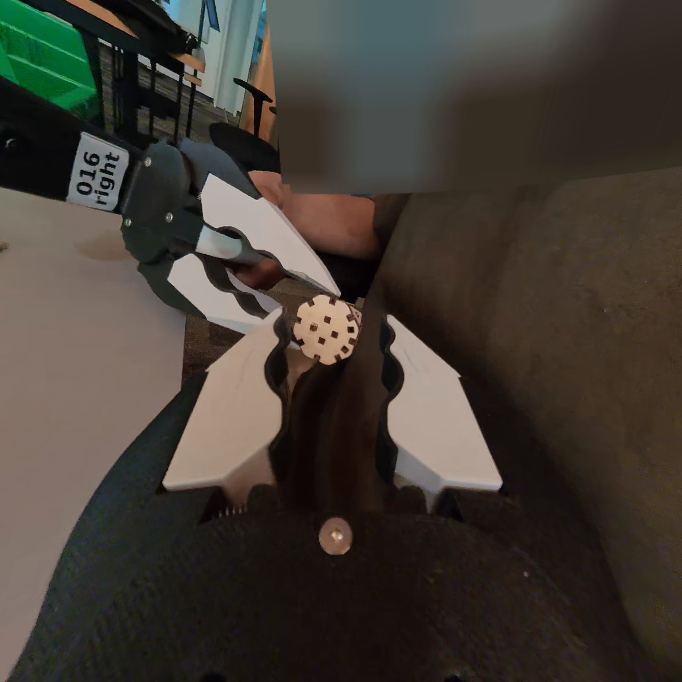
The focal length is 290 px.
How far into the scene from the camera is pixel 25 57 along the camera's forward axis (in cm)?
32.9

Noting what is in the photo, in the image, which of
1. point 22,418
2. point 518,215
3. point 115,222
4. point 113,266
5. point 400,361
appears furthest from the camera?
point 115,222

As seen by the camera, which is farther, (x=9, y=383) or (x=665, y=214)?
(x=9, y=383)

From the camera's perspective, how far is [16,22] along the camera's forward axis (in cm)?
31.3

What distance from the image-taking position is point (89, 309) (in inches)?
7.48

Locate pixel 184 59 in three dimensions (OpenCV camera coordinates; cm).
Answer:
(-59.4, -107.2, 108.8)

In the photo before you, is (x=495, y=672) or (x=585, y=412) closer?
(x=495, y=672)

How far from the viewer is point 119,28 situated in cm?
97.1

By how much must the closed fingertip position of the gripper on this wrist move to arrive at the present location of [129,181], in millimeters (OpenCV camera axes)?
(-135, -87, 30)

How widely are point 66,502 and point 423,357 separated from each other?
157mm

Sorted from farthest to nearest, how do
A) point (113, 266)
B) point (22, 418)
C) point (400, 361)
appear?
point (113, 266) → point (22, 418) → point (400, 361)

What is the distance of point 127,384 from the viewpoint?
16.6cm

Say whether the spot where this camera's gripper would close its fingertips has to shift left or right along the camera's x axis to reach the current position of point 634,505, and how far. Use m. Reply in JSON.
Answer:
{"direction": "right", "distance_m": 0.103}

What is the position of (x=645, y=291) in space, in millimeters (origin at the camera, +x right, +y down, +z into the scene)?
(120, -20, 113)

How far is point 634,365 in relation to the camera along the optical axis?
0.360 ft

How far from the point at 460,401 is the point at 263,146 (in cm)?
214.0

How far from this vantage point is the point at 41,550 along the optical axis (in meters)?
0.107

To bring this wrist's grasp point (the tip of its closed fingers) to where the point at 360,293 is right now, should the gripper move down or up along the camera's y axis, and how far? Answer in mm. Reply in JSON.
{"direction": "up", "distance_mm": 46}

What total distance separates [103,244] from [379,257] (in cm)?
27.1

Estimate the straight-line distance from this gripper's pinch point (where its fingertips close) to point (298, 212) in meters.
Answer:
0.174

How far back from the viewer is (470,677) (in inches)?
1.45

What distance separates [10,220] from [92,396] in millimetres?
181

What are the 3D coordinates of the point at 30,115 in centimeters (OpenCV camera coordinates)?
(-13.8, -10.1, 12.8)

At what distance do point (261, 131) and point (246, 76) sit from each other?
2.955 metres

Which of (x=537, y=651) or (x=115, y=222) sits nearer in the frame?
(x=537, y=651)

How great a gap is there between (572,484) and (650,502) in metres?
0.022

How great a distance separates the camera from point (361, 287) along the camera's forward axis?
360 millimetres
